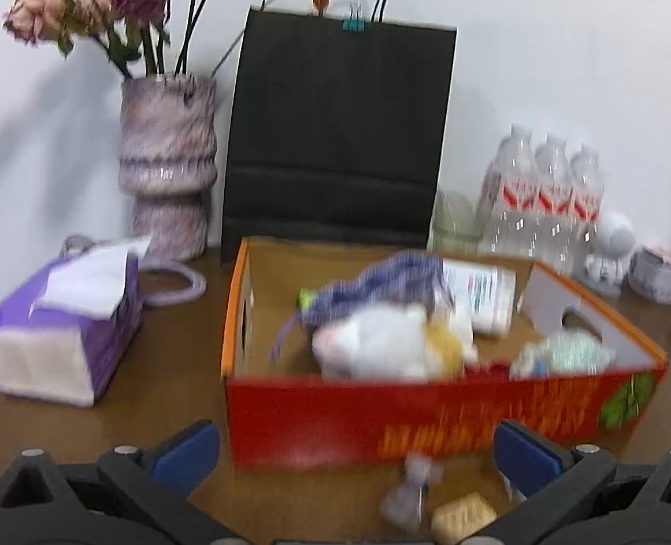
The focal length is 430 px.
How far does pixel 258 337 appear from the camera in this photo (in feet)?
1.24

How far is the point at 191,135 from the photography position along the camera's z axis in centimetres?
48.3

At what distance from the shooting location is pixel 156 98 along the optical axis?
446mm

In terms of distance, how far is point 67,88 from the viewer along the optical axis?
54.4 centimetres

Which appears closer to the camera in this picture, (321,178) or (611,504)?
(611,504)

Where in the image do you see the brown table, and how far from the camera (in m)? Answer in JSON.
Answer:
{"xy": [71, 438], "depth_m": 0.235}

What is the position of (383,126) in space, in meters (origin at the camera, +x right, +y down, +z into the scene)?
(0.054, -0.172, 0.485)

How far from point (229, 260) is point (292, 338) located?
184 millimetres

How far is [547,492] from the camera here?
0.07 meters

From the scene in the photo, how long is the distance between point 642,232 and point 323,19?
65.1cm

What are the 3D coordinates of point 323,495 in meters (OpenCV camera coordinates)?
(-0.008, 0.126, 0.223)

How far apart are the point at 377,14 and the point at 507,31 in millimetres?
194

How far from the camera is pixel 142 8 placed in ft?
1.14

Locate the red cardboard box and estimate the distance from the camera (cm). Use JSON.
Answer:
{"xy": [418, 421], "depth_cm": 23.0}

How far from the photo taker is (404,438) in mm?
235

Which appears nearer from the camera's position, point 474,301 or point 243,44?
point 474,301

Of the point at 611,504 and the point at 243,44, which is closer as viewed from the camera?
the point at 611,504

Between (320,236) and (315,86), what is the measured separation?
0.18 meters

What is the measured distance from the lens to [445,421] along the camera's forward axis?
23.4 centimetres

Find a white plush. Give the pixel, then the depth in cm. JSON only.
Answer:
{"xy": [378, 345], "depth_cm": 22.2}
